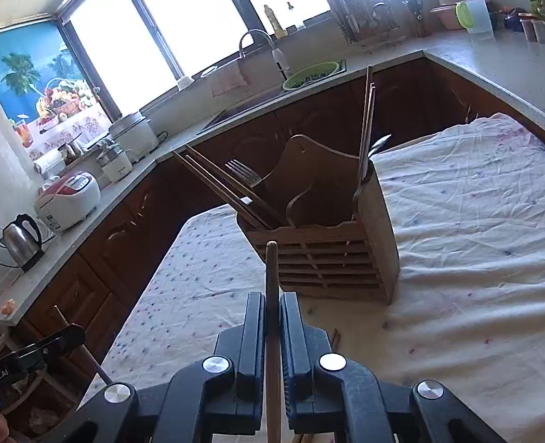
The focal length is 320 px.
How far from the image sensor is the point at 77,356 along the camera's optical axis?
971 mm

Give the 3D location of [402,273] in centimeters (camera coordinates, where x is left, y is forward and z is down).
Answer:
(-15.4, 35.6, 6.2)

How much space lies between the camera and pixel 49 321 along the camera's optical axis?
0.892m

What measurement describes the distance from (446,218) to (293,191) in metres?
0.213

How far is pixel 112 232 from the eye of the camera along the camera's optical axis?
4.196ft

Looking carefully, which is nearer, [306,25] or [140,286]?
[140,286]

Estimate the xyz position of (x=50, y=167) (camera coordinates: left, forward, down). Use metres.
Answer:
(1.317, 1.553, -0.321)

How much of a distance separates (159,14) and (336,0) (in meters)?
1.282

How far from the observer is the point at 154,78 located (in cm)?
210.9

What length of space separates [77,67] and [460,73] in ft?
8.420

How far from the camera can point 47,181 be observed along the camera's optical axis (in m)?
1.508

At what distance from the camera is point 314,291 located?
37.9 centimetres

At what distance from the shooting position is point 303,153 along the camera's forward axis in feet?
1.109

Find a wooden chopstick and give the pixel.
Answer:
(273,361)

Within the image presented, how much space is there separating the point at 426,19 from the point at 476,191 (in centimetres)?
141.5

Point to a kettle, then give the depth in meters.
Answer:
[23,242], 1.131 meters

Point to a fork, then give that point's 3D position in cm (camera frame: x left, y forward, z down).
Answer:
(243,172), at (3.5, 38.5, -5.9)

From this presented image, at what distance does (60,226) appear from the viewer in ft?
4.112

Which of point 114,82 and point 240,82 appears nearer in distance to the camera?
point 240,82

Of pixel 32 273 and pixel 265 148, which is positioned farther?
pixel 265 148
